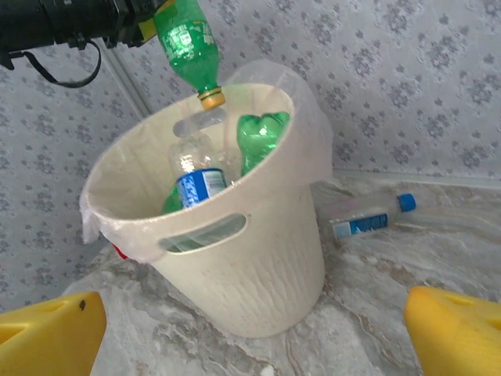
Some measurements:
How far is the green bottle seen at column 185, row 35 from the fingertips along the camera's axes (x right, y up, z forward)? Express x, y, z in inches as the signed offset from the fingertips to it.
[-2.9, 8.1, 9.6]

